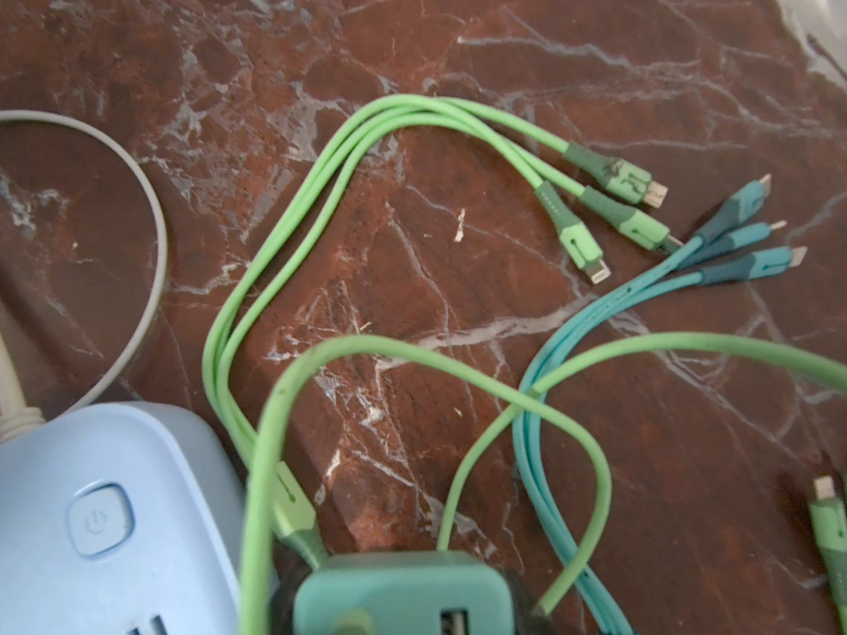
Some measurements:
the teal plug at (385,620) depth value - 7.2 cm
